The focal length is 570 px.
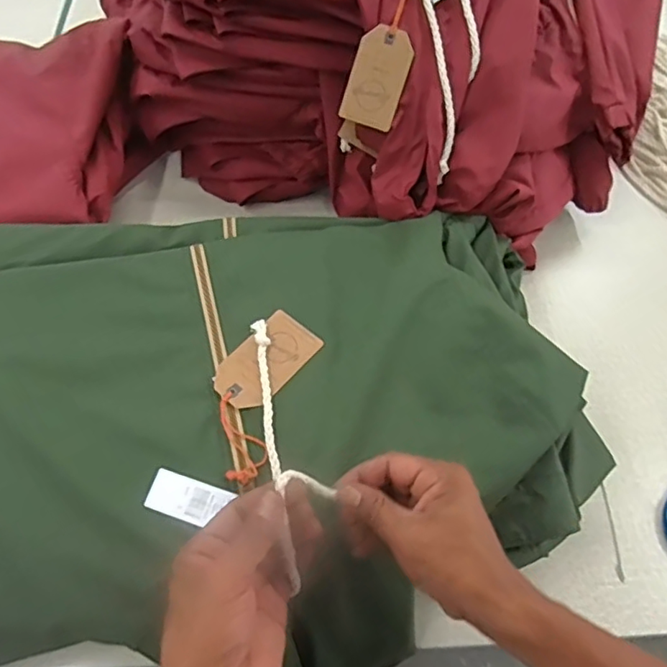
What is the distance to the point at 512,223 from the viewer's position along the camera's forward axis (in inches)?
27.04

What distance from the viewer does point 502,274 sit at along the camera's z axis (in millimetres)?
609

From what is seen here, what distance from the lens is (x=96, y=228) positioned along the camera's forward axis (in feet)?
2.02

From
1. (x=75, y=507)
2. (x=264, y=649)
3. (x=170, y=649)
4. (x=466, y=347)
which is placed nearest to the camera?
(x=170, y=649)

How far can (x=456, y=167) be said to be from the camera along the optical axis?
24.50 inches

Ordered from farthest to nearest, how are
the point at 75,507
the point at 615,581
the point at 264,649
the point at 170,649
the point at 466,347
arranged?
the point at 615,581 → the point at 466,347 → the point at 75,507 → the point at 264,649 → the point at 170,649

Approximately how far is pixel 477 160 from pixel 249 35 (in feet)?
0.97

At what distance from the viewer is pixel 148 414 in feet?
1.60

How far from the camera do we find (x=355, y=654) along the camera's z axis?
0.50 meters

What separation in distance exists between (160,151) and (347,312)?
40.1cm

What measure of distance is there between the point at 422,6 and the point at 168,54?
0.31 m

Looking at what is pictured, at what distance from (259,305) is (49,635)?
0.32 metres

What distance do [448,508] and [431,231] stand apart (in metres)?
0.34

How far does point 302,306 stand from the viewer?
0.55 metres

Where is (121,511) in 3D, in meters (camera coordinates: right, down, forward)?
(-0.169, 0.142, 0.454)

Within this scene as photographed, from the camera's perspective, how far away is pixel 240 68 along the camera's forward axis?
67.6 cm

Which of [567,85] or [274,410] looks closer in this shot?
[274,410]

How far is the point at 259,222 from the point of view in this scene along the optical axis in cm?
62.4

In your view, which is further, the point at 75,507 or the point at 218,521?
the point at 75,507

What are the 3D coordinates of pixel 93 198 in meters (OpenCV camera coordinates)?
(-0.287, -0.162, 0.679)

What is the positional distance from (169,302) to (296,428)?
0.18 metres

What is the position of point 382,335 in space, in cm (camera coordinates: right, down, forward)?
(4.6, 0.2, 53.4)
